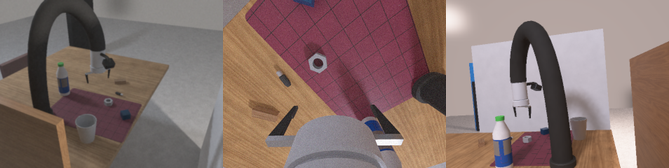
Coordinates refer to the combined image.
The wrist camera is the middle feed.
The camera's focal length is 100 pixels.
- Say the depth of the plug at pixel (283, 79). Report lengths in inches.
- 9.4 inches
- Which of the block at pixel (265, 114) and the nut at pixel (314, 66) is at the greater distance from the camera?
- The block
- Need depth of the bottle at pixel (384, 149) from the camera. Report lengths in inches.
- 8.8 inches
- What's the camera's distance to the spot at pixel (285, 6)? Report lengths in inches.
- 7.5 inches
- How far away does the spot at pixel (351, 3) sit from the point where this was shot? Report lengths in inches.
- 7.5 inches
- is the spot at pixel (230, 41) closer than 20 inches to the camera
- Yes
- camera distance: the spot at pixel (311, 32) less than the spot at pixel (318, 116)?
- Yes
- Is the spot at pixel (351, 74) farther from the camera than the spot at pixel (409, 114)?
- No
